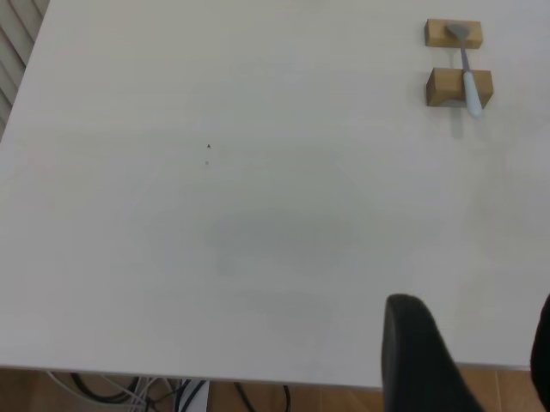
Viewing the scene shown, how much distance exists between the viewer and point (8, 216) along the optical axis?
51.8 cm

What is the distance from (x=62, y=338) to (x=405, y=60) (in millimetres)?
458

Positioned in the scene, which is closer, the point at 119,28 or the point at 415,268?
the point at 415,268

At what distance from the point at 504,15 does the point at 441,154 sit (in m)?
0.217

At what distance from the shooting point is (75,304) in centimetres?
48.0

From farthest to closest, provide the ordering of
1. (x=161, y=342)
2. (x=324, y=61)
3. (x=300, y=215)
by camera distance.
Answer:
(x=324, y=61) → (x=300, y=215) → (x=161, y=342)

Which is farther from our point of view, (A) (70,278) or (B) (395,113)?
(B) (395,113)

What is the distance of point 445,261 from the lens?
49.6 centimetres

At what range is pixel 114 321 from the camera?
473 mm

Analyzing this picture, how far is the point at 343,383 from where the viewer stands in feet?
1.475

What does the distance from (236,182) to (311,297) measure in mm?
141

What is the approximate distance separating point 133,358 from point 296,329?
144mm

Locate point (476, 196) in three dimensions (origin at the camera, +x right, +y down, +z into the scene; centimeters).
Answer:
(19.4, -1.6, 52.6)

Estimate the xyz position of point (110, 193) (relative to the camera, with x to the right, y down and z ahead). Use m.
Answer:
(-0.170, -0.019, 0.529)

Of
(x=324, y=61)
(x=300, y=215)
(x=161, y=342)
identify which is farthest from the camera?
(x=324, y=61)

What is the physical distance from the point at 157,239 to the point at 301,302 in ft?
0.493

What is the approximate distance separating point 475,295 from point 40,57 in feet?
1.738

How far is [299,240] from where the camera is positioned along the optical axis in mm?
505

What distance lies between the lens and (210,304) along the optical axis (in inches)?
18.85

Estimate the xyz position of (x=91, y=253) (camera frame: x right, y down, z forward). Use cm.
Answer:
(-17.9, 3.9, 50.1)

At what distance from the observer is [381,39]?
61.5 cm

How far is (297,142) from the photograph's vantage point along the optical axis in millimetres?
555

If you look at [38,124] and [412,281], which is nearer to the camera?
[412,281]
